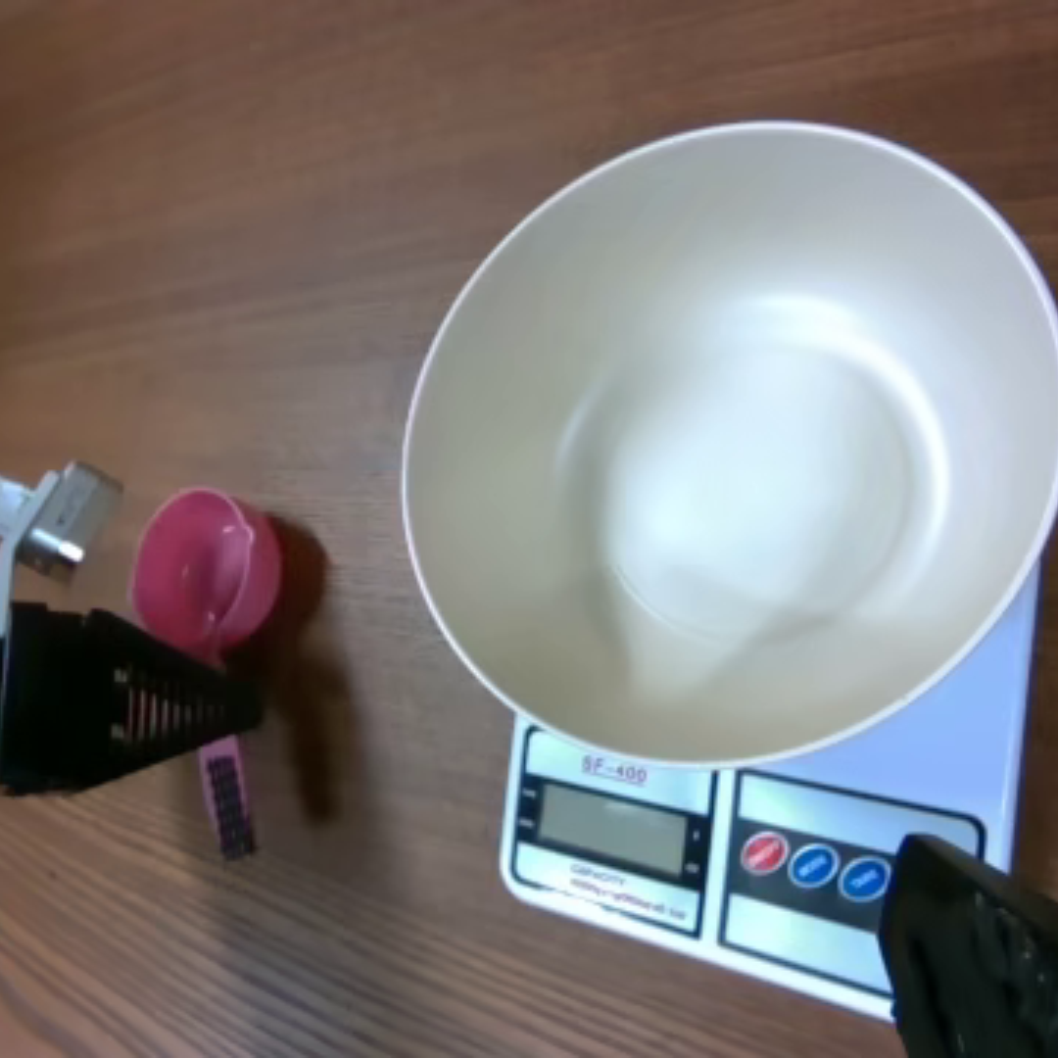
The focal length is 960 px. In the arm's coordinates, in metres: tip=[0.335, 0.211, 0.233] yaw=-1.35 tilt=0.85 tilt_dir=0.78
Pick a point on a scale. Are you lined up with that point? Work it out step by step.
Scale: at (727, 865)
Spot straight below the gripper: (825, 817)
Offset right in the image ≈ -0.031 m
Offset up in the image ≈ -0.015 m
Image right, in the arm's axes = (cos(yaw), sin(yaw)) = (cos(-1.35), sin(-1.35)) = (0.219, -0.976)
Image up, in the arm's axes = (-sin(yaw), cos(yaw)) = (0.976, 0.219)
Move = offset right · image right + offset up · image up = -0.031 · (0.219, -0.976) + (-0.015) · (0.976, 0.219) = (-0.021, 0.027) m
New position = tip + move = (0.335, 0.211) + (-0.021, 0.027) = (0.314, 0.238) m
Length of the move = √((-0.021)² + 0.027²) = 0.034 m
Lined up (within 0.02 m)? 0.034 ≥ 0.02, so no
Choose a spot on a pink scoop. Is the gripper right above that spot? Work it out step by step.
Pink scoop: at (207, 577)
Spot straight below the gripper: (825, 817)
Offset right in the image ≈ -0.259 m
Offset up in the image ≈ 0.101 m
Image right, in the arm's axes = (cos(yaw), sin(yaw)) = (cos(-1.35), sin(-1.35)) = (0.219, -0.976)
Image up, in the arm's axes = (-sin(yaw), cos(yaw)) = (0.976, 0.219)
Move = offset right · image right + offset up · image up = -0.259 · (0.219, -0.976) + 0.101 · (0.976, 0.219) = (0.042, 0.275) m
New position = tip + move = (0.335, 0.211) + (0.042, 0.275) = (0.377, 0.486) m
Length of the move = √(0.042² + 0.275²) = 0.278 m
Lined up (within 0.02 m)? 0.278 ≥ 0.02, so no
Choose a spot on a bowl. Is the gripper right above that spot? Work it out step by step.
Bowl: at (742, 421)
Spot straight below the gripper: (825, 817)
Offset right in the image ≈ -0.011 m
Offset up in the image ≈ 0.120 m
Image right, in the arm's axes = (cos(yaw), sin(yaw)) = (cos(-1.35), sin(-1.35)) = (0.219, -0.976)
Image up, in the arm's axes = (-sin(yaw), cos(yaw)) = (0.976, 0.219)
Move = offset right · image right + offset up · image up = -0.011 · (0.219, -0.976) + 0.120 · (0.976, 0.219) = (0.115, 0.037) m
New position = tip + move = (0.335, 0.211) + (0.115, 0.037) = (0.450, 0.248) m
Length of the move = √(0.115² + 0.037²) = 0.121 m
Lined up (within 0.02 m)? 0.121 ≥ 0.02, so no
